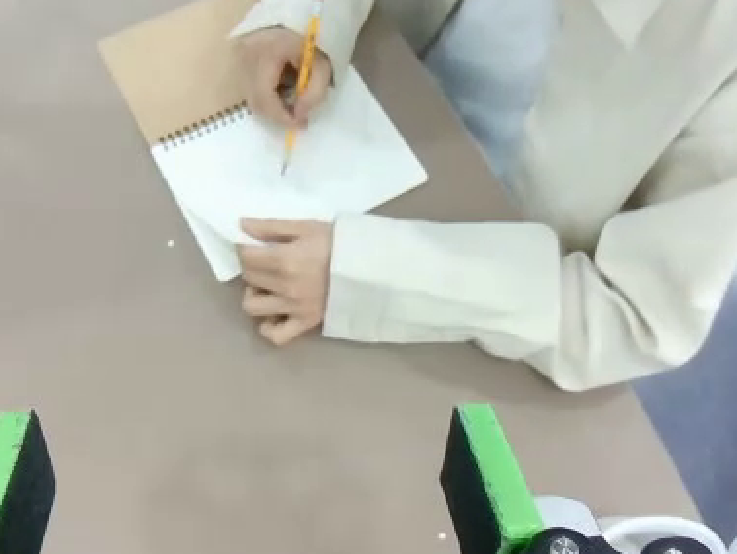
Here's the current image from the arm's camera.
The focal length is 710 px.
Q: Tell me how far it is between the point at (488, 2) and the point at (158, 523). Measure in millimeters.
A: Close to 525 millimeters.
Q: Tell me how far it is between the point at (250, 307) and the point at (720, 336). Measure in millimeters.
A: Close to 1473 millimeters.
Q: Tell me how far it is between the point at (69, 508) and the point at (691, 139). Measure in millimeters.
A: Close to 542 millimeters.
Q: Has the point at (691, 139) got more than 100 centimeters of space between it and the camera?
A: no
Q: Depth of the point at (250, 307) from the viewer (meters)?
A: 0.547 meters or so.
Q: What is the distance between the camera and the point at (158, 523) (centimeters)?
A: Roughly 50.7 centimeters.
